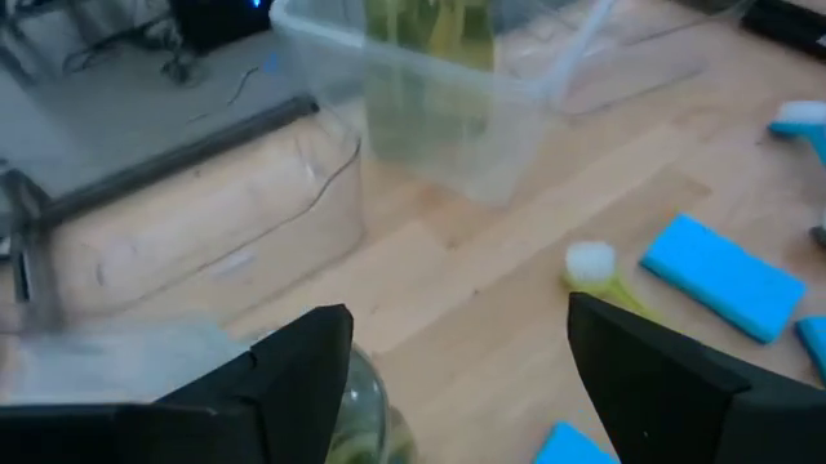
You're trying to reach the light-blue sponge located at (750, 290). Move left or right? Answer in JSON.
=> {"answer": "right"}
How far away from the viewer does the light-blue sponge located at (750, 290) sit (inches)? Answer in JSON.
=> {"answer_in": 13}
